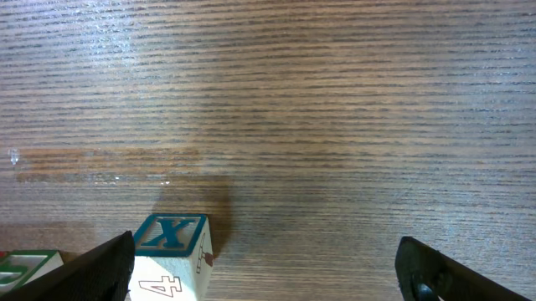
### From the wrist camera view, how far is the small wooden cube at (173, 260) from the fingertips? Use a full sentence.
From the fingertips, the distance to the small wooden cube at (173, 260) comes to 3.7 cm.

